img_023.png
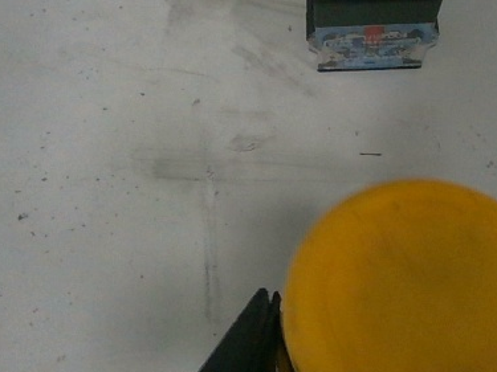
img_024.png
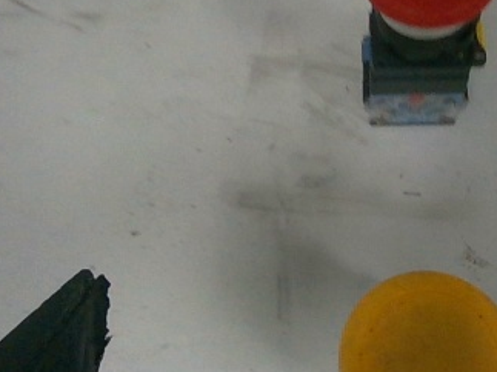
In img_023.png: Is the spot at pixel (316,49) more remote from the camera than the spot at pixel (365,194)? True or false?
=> true
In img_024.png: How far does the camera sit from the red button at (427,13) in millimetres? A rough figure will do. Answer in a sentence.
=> Looking through the camera, the red button at (427,13) is about 159 millimetres away.
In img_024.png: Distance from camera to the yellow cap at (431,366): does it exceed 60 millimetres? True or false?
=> true
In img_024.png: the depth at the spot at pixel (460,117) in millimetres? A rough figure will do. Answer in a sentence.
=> The spot at pixel (460,117) appears at a camera distance of 226 millimetres.
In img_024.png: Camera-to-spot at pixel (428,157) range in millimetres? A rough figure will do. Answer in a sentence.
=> Judging by eye, the spot at pixel (428,157) is 223 millimetres from the camera.
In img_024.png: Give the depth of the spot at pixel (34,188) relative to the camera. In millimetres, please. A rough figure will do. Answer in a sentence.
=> The scene depth at the spot at pixel (34,188) is 246 millimetres.
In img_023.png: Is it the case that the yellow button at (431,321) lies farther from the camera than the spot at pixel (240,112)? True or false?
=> false
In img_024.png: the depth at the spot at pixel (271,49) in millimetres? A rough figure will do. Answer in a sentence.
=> The camera's distance to the spot at pixel (271,49) comes out to 249 millimetres.
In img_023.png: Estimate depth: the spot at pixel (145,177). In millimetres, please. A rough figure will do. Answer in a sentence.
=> The spot at pixel (145,177) is at a depth of 158 millimetres.
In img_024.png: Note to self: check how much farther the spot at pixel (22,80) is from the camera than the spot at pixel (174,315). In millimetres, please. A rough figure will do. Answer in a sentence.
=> The depth of the spot at pixel (22,80) minus the depth of the spot at pixel (174,315) comes out to 46 millimetres.
